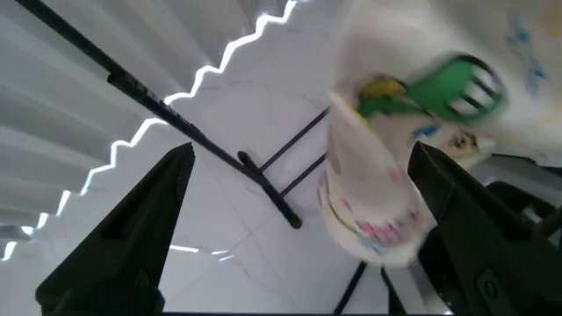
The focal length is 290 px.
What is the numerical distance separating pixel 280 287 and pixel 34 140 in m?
0.97

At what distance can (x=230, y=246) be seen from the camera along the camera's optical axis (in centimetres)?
106.7

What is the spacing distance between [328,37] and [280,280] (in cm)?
102.0

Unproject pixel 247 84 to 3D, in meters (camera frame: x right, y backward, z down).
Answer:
(-0.144, -1.286, -0.344)

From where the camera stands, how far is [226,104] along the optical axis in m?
1.29

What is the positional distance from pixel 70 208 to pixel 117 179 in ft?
0.83

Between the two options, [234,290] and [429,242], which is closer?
[429,242]

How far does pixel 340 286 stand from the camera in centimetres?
92.7

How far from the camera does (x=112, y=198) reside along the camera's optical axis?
1249 millimetres

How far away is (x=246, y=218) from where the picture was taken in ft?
3.58

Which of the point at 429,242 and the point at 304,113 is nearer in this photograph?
the point at 429,242

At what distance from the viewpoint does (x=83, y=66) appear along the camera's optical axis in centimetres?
86.8

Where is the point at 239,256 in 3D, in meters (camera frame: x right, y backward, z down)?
(-0.145, -1.044, 0.350)

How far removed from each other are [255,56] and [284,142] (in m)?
0.44

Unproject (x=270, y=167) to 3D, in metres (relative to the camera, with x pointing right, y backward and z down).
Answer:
(-0.033, -1.147, 0.025)

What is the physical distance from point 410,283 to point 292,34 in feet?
3.52

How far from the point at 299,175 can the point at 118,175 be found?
0.81m

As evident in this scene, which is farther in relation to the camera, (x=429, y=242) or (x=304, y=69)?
(x=304, y=69)

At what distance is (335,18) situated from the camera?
127.9cm

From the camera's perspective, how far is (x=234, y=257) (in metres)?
1.05

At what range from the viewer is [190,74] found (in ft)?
4.14
